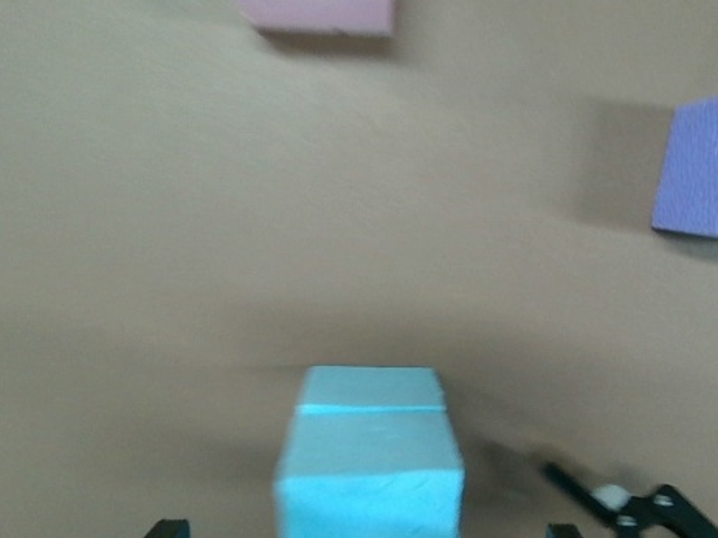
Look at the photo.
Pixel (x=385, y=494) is 12.2 cm above the table.
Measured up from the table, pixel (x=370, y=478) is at 12.2 cm.
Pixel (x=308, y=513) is 12.3 cm above the table.
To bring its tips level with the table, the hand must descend 14.7 cm.
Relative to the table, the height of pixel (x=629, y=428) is 0.0 cm.
